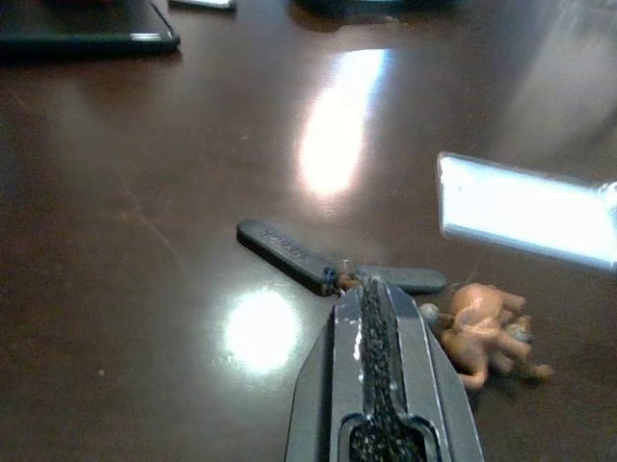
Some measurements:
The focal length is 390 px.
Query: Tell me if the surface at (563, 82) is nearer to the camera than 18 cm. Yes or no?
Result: No.
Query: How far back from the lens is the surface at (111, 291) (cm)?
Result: Approx. 13 cm.
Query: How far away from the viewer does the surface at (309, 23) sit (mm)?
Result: Approx. 369 mm.
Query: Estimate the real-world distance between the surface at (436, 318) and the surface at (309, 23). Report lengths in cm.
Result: Approx. 34 cm.
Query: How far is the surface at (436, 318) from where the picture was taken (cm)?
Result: Approx. 12 cm.
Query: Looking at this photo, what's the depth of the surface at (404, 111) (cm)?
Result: Approx. 25 cm.
